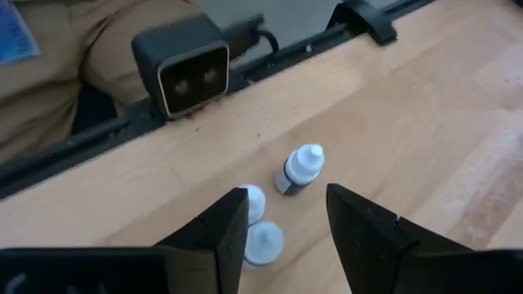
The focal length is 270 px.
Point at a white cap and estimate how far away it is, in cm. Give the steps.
Location: (264, 246)
Edge pixels: (261, 264), (268, 221)
Apparent span = √((268 - 261)² + (264 - 221)²) = 44 px
Physical span ≈ 1.8 cm
Depth = focal length × physical span / apparent span = 270 × 1.8 / 44 = 11.0 cm
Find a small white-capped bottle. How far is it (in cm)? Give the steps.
Location: (300, 171)
Edge pixels: (288, 156), (312, 181)
Apparent span = √((312 - 288)² + (181 - 156)²) = 35 px
Physical span ≈ 1.8 cm
Depth = focal length × physical span / apparent span = 270 × 1.8 / 35 = 13.9 cm
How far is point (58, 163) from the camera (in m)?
0.147
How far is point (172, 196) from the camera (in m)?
0.151
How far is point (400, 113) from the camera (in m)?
0.214
